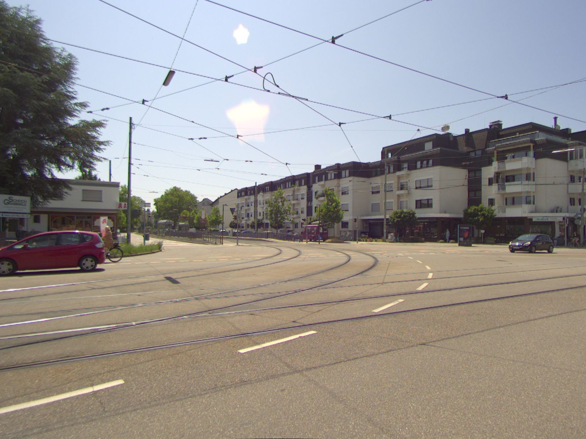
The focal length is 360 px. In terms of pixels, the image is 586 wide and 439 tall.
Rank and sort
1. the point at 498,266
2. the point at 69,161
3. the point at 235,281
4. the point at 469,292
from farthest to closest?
the point at 69,161 → the point at 498,266 → the point at 235,281 → the point at 469,292

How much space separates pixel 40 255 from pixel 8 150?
23.8 metres

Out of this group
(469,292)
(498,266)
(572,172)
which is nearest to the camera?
(469,292)

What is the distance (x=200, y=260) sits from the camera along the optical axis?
656 inches

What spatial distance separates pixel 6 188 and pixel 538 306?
3321 cm

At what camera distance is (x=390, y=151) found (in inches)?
2411

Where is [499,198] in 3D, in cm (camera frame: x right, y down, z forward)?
(2722, -265, 4862)

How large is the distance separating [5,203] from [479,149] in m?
54.1

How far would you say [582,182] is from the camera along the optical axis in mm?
45679

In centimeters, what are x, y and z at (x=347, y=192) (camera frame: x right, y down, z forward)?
(900, -430, 6068)

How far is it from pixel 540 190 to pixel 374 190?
22559 mm

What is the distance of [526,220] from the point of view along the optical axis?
46.2 metres

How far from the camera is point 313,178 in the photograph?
6926 centimetres

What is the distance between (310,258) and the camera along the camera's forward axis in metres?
17.9

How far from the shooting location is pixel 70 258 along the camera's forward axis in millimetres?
12989

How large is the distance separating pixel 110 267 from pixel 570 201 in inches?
2180

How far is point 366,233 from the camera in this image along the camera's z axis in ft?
190

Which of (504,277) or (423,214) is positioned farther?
(423,214)

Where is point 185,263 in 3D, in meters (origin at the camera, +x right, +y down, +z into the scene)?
(-4.55, 1.78, 15.14)

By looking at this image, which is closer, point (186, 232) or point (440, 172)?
point (440, 172)

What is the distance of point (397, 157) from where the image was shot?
183 ft

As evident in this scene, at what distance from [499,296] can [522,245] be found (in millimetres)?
24333
